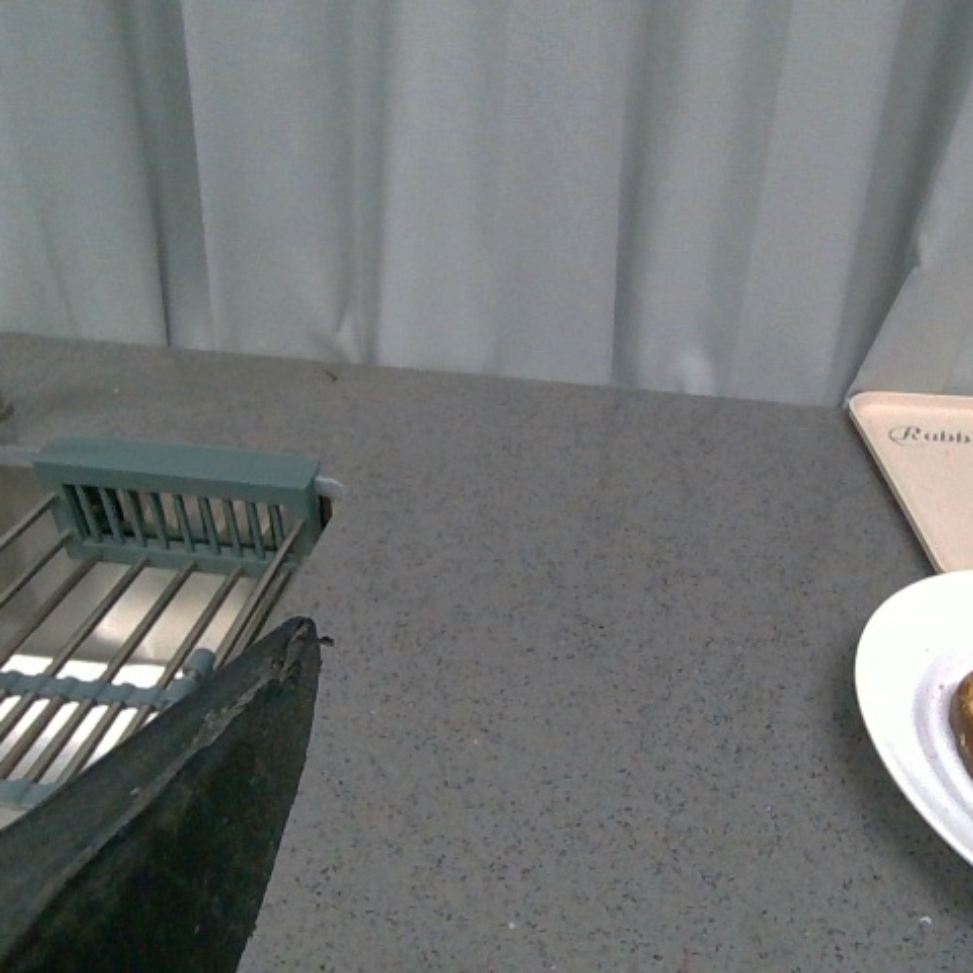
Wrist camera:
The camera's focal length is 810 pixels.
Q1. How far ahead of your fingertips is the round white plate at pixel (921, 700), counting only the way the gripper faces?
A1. ~21.8 centimetres

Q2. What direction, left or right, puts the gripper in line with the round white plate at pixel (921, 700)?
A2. right

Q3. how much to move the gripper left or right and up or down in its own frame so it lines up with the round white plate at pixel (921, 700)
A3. 16.4 centimetres to the right, 21.7 centimetres down

